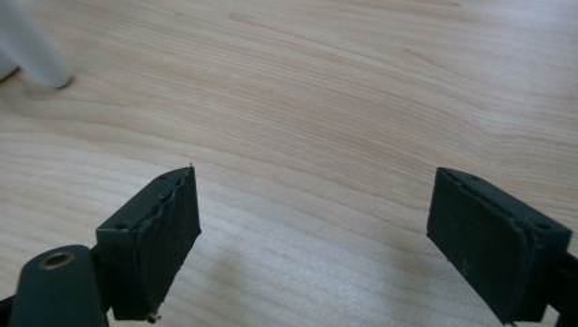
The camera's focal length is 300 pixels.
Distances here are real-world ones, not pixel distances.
how far between the spot at column 563, row 151 and the spot at column 168, row 100
No need to be exact. Say it as you would aloud.
One hundred ninety-five millimetres
Which of the two, the spot at column 563, row 151 or the spot at column 111, row 86, is further from the camera?
The spot at column 111, row 86
Q: distance between the spot at column 530, row 19 and the spot at column 541, row 138? No need to be exact. Say it as you would aloud.
Ninety-six millimetres
Say the depth of the spot at column 530, row 19. No need to be exact. Say it as you would aloud.
One hundred eighty-three millimetres
Would you say the spot at column 168, row 100 lies more than 330 millimetres from where the camera is? (Y/N)
N
What's the straight distance from the spot at column 111, row 86 over to the spot at column 122, row 132? No need to be exact. Say it as you would aloud.
Thirty-eight millimetres
